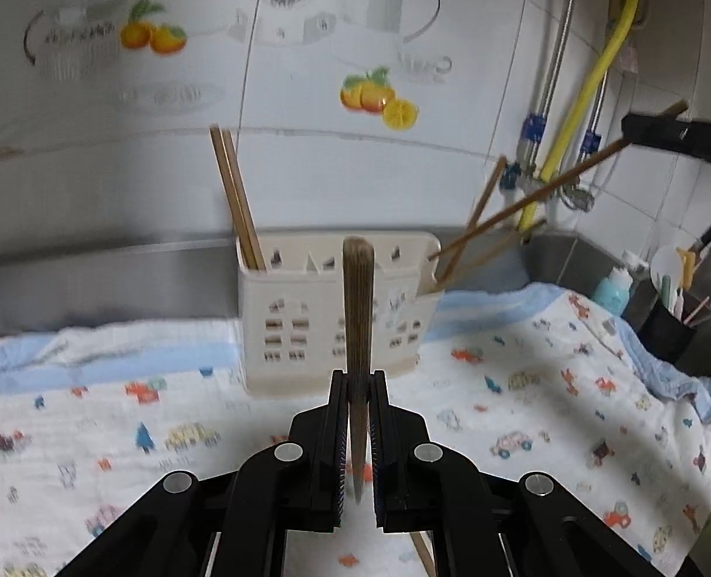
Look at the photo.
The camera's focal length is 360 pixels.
**Question:** Compared with point [552, 170], is point [468, 454] closer to the camera? (yes/no)
**Answer:** Yes.

**Question:** I want the one farther from the camera, point [316, 325] or point [615, 232]. Tell me briefly.
**Answer:** Point [615, 232], I'd say.

**Question:** How much is the distance from point [52, 312] to point [468, 454]? (Unit: cm) Answer in a sentence.
**Answer:** They're about 46.1 cm apart.

